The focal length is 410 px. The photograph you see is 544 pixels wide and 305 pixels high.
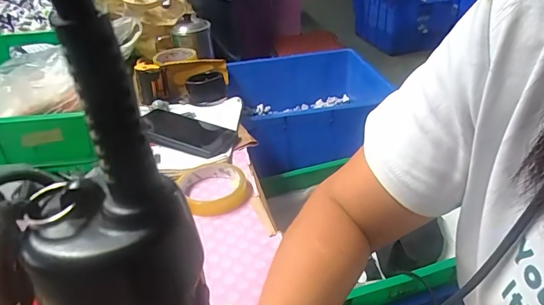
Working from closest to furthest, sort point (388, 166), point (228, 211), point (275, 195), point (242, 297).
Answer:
point (388, 166) → point (242, 297) → point (228, 211) → point (275, 195)

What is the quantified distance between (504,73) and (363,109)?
937 mm

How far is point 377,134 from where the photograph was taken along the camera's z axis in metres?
0.33

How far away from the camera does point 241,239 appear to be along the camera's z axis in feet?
1.56

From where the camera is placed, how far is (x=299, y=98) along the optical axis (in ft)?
5.18

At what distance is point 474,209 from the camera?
289mm

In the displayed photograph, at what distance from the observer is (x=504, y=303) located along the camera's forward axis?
0.25 metres

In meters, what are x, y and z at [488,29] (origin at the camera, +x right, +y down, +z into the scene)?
(0.124, -0.071, 0.237)

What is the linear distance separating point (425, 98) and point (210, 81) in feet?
1.80

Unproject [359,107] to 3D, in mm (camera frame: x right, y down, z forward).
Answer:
(247, -126, 1158)

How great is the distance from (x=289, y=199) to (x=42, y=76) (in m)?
0.58

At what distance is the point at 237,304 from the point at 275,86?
1201 mm

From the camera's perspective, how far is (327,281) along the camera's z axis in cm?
29.9

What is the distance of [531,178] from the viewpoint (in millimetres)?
223

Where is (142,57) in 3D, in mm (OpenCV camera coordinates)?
(-322, -235, 1023)

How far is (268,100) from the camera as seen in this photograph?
5.017ft

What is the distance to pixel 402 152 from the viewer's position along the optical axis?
30.4cm

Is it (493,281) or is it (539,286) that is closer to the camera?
(539,286)

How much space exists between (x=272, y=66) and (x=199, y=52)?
0.56 meters

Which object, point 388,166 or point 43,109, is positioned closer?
point 388,166

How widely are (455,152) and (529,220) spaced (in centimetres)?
6.2

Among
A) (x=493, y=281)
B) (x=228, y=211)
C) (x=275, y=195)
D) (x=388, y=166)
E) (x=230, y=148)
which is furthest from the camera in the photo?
(x=275, y=195)

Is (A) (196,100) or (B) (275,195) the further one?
(B) (275,195)
